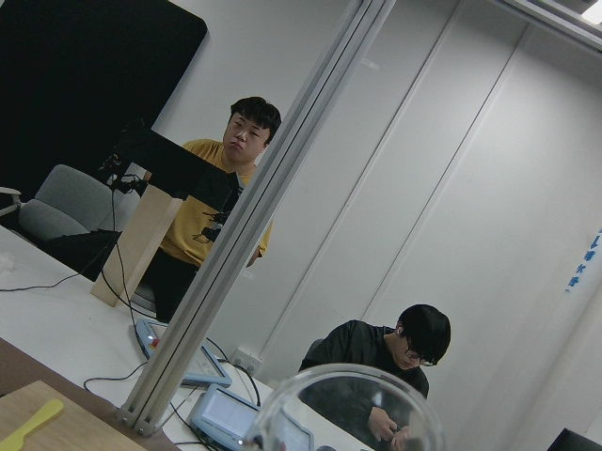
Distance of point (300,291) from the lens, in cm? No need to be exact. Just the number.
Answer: 261
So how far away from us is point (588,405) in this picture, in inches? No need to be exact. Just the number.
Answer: 76
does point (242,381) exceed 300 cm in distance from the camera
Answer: No.
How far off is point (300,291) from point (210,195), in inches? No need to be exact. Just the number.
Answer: 55
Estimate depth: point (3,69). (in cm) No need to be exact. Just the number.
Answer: 258
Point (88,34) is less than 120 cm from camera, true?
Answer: No.
